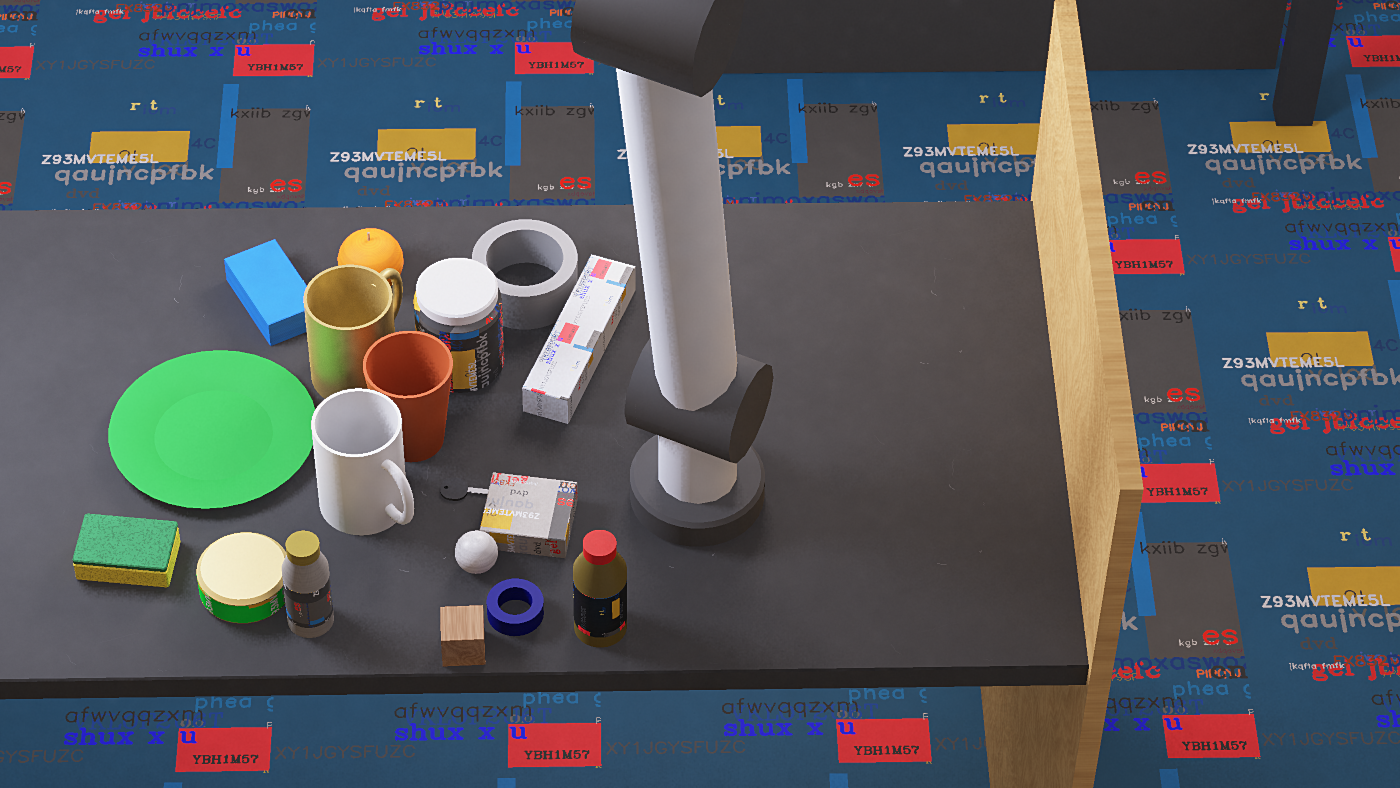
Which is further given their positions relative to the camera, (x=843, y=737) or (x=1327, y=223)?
(x=1327, y=223)

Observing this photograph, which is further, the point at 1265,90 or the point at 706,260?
the point at 1265,90

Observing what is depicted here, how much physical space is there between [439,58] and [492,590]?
172.3 centimetres

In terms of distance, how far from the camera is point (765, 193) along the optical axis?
4.740 meters

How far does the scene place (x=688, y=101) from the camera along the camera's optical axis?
2.866 metres

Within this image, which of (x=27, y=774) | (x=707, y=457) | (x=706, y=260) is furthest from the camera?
(x=27, y=774)

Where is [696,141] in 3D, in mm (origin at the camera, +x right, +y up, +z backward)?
(-3, 204, -2915)

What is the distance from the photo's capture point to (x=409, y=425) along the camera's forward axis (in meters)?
3.376

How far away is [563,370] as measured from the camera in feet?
11.350

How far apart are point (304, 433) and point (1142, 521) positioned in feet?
4.350

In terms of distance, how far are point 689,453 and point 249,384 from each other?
0.464m

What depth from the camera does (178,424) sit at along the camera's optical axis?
3449 millimetres

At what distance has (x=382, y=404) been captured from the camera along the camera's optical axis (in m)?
3.339

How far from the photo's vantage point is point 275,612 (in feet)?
10.833

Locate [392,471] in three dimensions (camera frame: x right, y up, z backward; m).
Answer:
(-0.281, -0.071, -3.294)

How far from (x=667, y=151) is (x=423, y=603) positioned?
606 mm

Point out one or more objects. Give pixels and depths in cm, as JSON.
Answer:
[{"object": "bottle", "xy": [600, 591], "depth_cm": 322.4}]

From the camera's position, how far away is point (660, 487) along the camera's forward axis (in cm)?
336.7
